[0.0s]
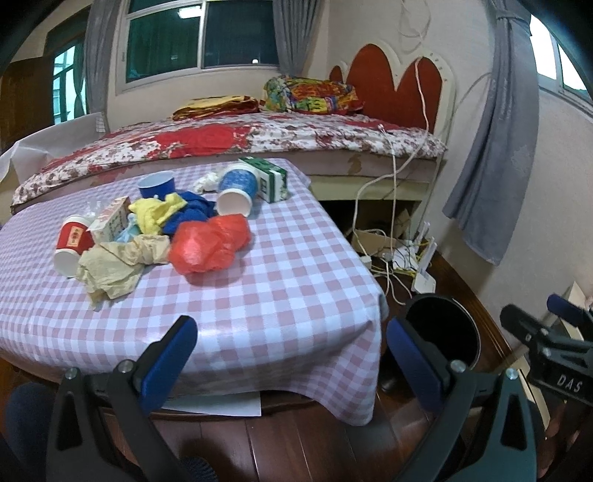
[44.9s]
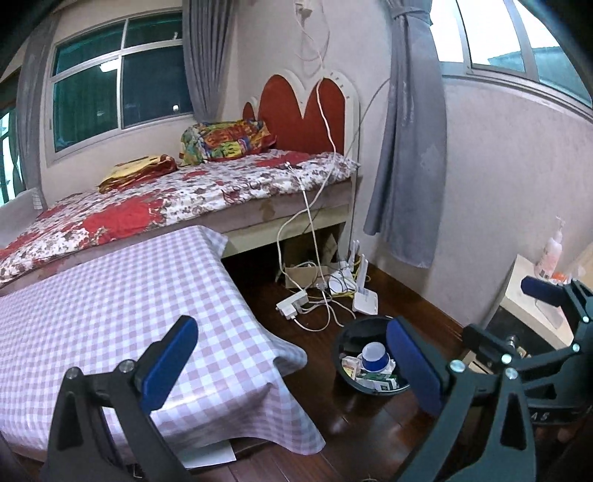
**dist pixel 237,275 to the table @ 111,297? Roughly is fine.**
80 cm

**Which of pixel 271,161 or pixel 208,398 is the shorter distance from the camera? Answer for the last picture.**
pixel 208,398

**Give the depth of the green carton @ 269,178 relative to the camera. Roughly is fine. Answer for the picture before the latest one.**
36 cm

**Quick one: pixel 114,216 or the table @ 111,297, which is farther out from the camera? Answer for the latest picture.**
pixel 114,216

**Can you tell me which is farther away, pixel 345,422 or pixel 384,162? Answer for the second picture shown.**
pixel 384,162

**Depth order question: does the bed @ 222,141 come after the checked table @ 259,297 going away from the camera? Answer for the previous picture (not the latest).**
yes

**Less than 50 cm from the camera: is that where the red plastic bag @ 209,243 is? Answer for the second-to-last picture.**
yes

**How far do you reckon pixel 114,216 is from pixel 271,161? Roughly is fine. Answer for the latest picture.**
80 cm

